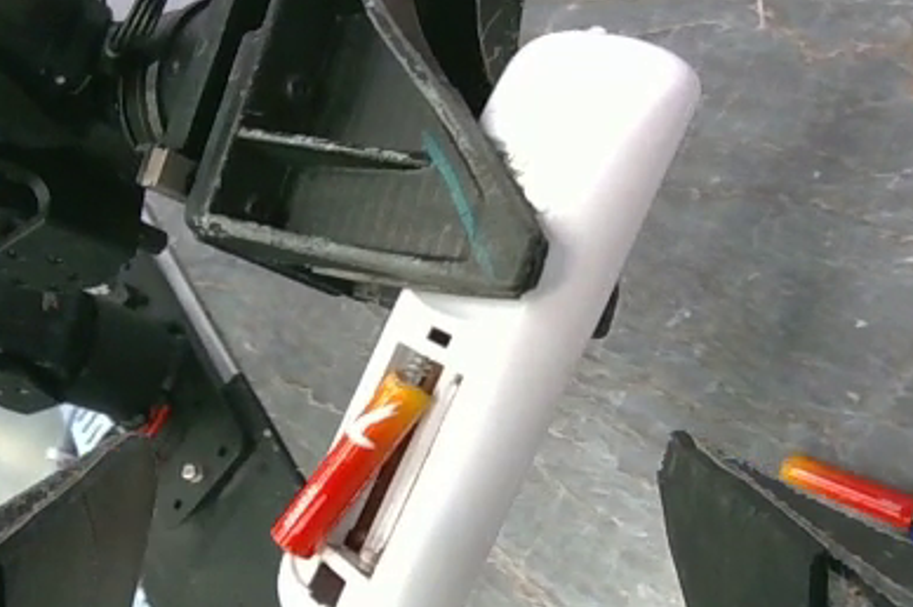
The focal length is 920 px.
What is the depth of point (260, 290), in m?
0.525
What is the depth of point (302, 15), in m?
0.212
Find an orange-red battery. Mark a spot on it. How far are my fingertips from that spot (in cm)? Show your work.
Where the fingertips would meet: pixel (403, 453), depth ≈ 14.9 cm
Orange-red battery: pixel (370, 438), depth ≈ 18.6 cm
Ahead = object depth − fingertip depth = 18.6 − 14.9 = 3.7 cm
Right of the fingertips ≈ -0.7 cm
Down from the fingertips ≈ 0.2 cm
Distance = √(ahead² + right² + down²) = √(3.7² + (-0.7)² + 0.2²) = 3.8 cm
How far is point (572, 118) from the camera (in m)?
0.178
